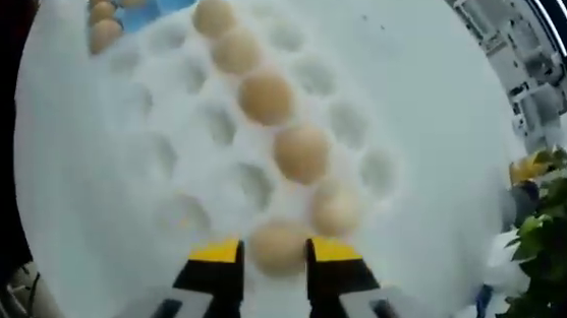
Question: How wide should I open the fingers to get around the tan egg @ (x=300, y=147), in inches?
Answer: About 1.5 inches, judging by the image.

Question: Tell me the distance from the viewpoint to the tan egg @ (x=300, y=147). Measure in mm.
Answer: Close to 148 millimeters.

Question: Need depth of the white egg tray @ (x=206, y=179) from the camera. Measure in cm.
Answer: Estimated at 15.0 centimeters.

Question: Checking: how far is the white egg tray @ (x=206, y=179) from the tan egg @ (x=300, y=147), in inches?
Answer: Roughly 2.9 inches in a straight line.

